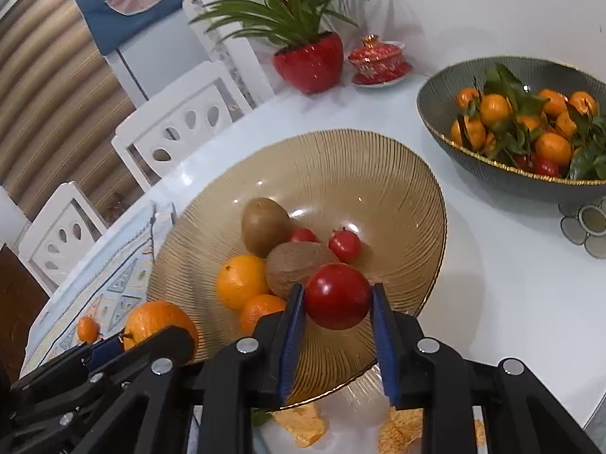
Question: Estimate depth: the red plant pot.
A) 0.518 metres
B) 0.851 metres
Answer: A

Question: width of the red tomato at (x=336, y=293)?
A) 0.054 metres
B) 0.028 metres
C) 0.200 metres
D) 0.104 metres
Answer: B

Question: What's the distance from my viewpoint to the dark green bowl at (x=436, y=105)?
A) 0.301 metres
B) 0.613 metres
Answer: A

